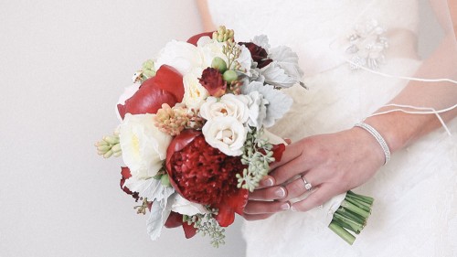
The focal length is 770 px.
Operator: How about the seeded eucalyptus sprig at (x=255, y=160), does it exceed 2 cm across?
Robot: Yep
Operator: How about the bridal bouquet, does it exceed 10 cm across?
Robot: Yep
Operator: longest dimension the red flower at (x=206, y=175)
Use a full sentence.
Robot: The object referred to as the red flower at (x=206, y=175) is roughly 10.6 cm long.
